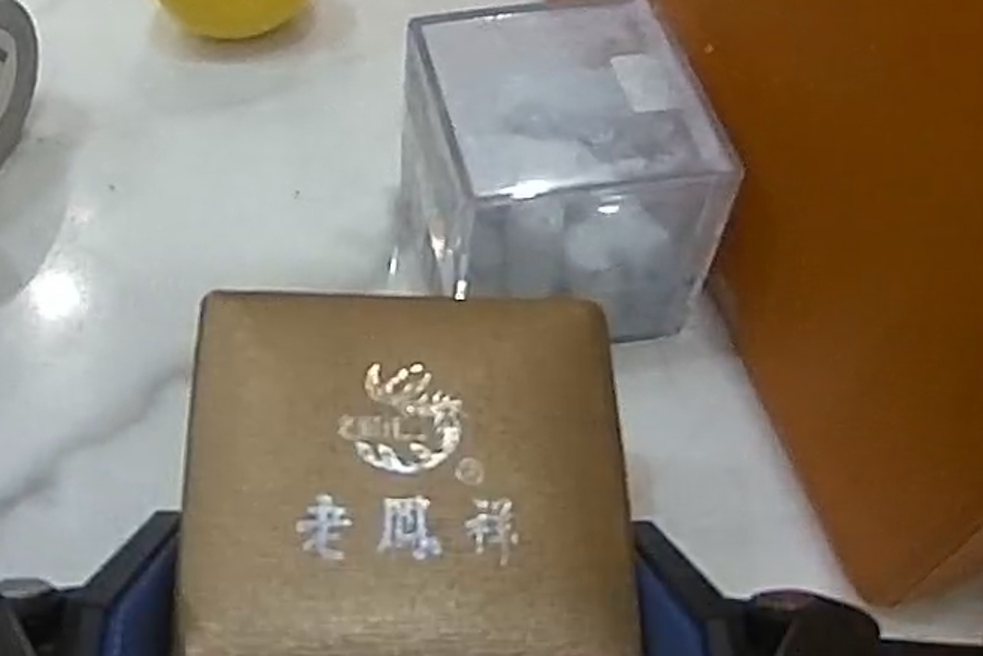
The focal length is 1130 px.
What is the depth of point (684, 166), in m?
0.171
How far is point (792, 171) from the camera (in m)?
0.174
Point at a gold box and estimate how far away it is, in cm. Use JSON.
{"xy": [404, 577], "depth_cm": 11.9}
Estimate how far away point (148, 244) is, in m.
0.215
